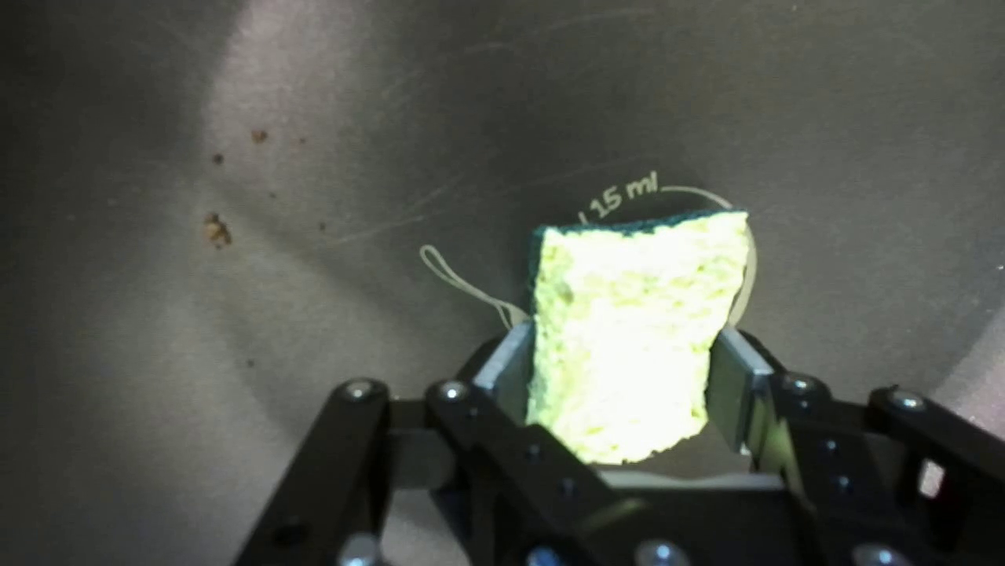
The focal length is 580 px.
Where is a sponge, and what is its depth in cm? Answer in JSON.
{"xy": [637, 329], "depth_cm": 14.1}
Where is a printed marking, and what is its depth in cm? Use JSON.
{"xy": [624, 195], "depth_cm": 14.7}
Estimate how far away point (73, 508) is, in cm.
17.7
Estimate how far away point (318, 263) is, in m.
0.148
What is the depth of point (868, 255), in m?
0.163
